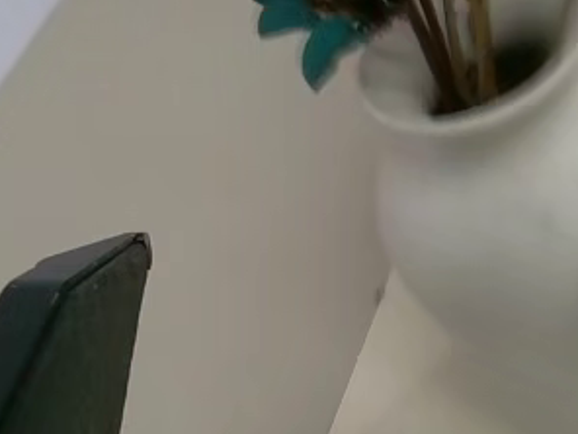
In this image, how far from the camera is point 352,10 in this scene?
0.137 m

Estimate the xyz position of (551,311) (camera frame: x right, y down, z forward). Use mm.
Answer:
(56, 20, 161)

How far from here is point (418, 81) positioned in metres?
0.158

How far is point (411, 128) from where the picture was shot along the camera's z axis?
151 mm

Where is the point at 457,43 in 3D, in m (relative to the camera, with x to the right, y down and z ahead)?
(0.034, -0.034, 0.150)

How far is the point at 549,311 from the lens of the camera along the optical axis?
16.1cm

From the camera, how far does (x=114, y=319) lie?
0.090 m

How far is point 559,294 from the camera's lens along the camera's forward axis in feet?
0.513

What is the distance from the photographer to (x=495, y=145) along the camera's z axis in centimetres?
14.8

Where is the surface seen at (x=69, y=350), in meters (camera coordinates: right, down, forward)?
(-0.021, 0.013, 0.076)

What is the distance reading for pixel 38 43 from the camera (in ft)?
1.950

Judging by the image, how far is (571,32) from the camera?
0.146 meters
